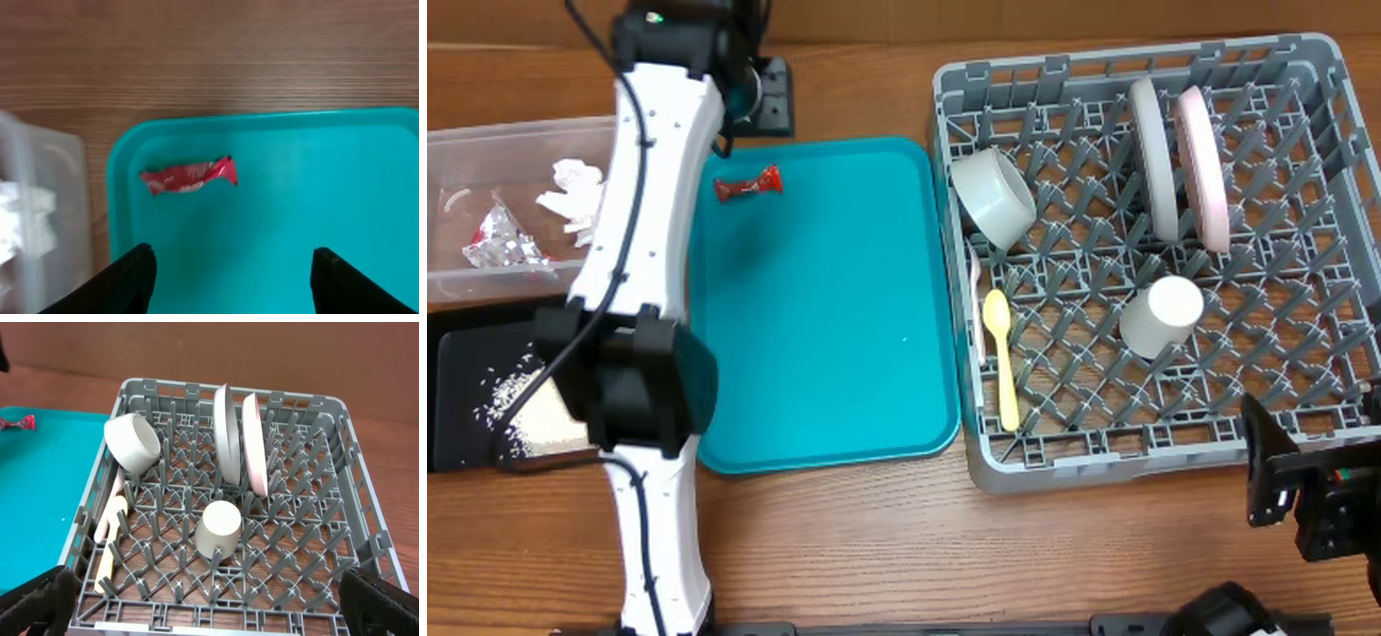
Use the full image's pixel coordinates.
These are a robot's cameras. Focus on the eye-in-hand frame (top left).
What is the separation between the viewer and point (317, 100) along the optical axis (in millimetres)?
252

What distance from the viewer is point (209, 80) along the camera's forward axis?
0.260 meters

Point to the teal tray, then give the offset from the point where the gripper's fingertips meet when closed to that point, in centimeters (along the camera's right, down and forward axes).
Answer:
(348, 192), offset (11.8, -0.2, 15.2)

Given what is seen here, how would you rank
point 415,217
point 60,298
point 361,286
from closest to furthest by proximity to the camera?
point 361,286
point 60,298
point 415,217

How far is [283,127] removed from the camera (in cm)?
24.9

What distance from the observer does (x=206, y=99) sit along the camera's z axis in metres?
0.260

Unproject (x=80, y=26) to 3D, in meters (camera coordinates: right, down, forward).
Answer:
(-0.118, -0.119, 0.269)

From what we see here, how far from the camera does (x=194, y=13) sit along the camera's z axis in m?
0.260

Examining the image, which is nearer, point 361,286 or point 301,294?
point 361,286

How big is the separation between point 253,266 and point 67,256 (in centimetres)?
15.5

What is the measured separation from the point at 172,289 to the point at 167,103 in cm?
17.1

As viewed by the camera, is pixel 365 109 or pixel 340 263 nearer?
pixel 340 263

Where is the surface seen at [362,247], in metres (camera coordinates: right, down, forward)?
(0.141, 0.083, 0.248)

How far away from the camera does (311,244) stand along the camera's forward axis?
252 mm

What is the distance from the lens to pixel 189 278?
0.862 feet

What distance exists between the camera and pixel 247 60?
0.842 ft

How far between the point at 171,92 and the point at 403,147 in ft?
0.713

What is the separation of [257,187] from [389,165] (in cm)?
12.2
